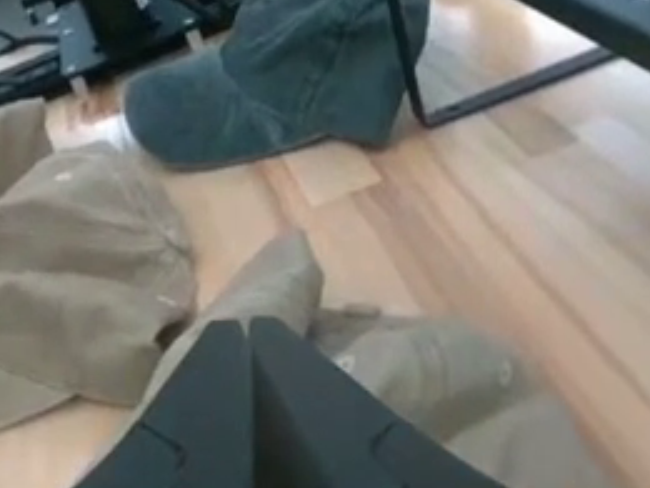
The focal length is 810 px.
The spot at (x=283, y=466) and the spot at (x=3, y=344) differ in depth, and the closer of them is the spot at (x=283, y=466).
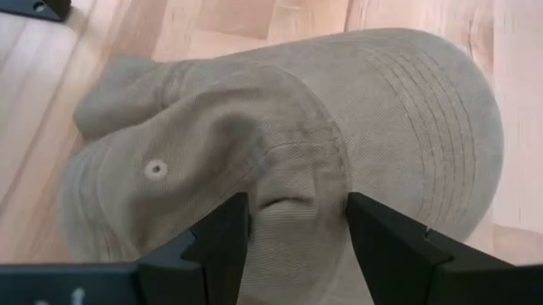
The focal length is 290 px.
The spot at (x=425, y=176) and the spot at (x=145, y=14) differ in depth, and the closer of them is the spot at (x=425, y=176).
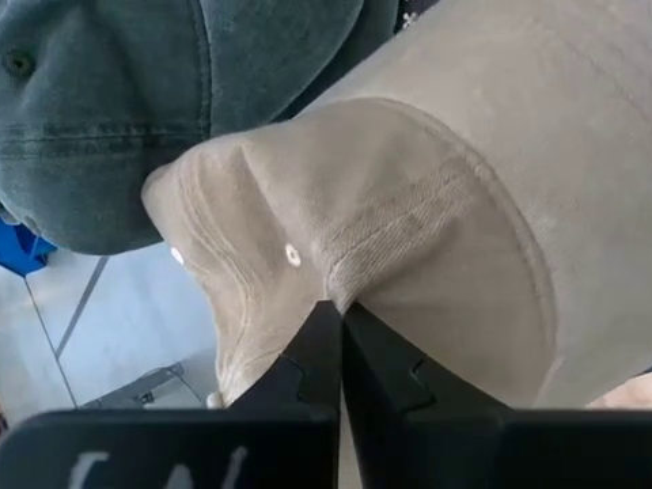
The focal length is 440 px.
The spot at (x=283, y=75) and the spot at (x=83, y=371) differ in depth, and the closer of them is the spot at (x=283, y=75).
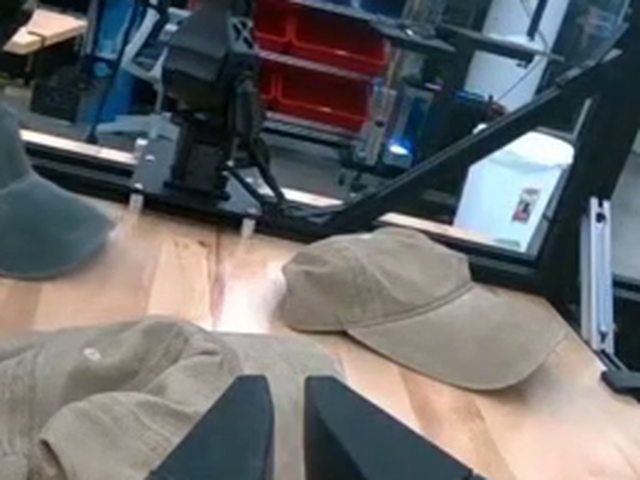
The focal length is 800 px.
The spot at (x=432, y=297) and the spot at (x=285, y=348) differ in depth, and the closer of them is the spot at (x=285, y=348).
